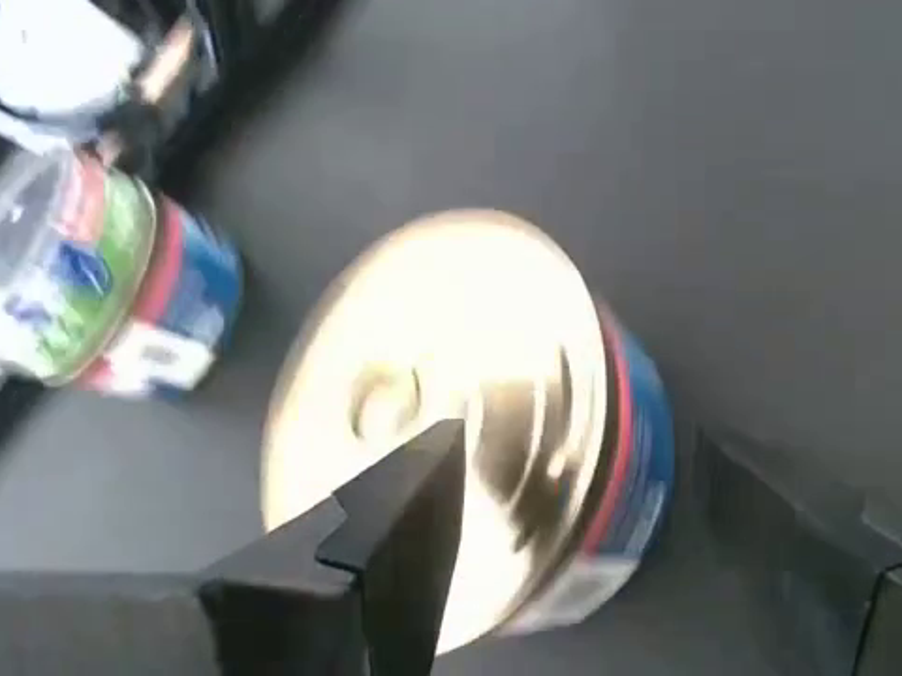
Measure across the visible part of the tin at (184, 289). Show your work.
Actual size ~ 7.4 cm
Edges: (138, 395), (211, 228)
Apparent size = sqrt((211 - 138)**2 + (395 - 228)**2) = 182 px
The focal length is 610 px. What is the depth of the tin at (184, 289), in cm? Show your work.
Distance from the camera = focal length * actual size / apparent size = 610 * 7.4 / 182 = 24.8 cm
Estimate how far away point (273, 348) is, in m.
0.234
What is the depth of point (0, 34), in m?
0.285
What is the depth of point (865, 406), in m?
0.117
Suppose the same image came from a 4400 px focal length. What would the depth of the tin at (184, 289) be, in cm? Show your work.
Distance from the camera = focal length * actual size / apparent size = 4400 * 7.4 / 182 = 178.9 cm
